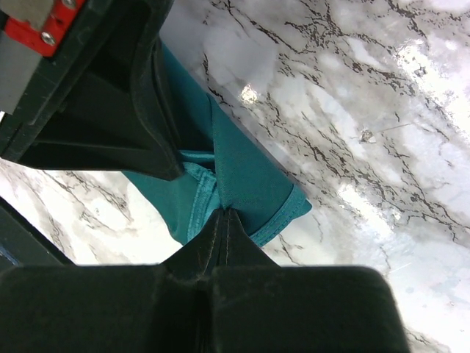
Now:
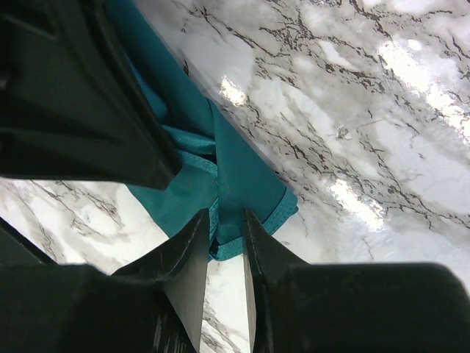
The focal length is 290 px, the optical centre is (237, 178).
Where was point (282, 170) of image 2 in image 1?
[300, 171]
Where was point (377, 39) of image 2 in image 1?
[410, 38]
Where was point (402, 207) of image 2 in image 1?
[425, 216]
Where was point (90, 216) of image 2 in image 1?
[100, 209]
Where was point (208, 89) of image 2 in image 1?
[227, 85]
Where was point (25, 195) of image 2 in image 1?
[36, 184]
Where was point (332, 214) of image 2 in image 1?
[349, 220]
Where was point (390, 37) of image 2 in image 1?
[425, 37]
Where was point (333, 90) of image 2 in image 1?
[359, 90]
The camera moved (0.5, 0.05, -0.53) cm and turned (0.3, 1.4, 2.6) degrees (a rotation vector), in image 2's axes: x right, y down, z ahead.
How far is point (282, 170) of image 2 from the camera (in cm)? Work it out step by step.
In image 1: (300, 171)
Lens distortion: small
With the camera's turn undone = (300, 171) rotated by (-0.3, -1.4, -2.6) degrees = (292, 170)
Shift in x = 292 − 282 = 10 px
Pixels from centre = 292 − 237 = 55 px
Depth = (focal length × move right − pixels from centre × move ahead) ÷ shift = (290 × 0.5 − 55 × (-0.53)) ÷ 10 = (145 − (-29.15)) ÷ 10 = 174.15 ÷ 10 = 17.4 cm
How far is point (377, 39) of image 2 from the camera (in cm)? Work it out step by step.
In image 1: (410, 38)
Lens distortion: small
With the camera's turn undone = (410, 38) rotated by (-0.3, -1.4, -2.6) degrees = (394, 34)
Shift in x = 394 − 377 = 17 px
Pixels from centre = 394 − 237 = 157 px
Depth = (focal length × move right − pixels from centre × move ahead) ÷ shift = (290 × 0.5 − 157 × (-0.53)) ÷ 17 = (145 − (-83.21)) ÷ 17 = 228.21 ÷ 17 = 13.4 cm
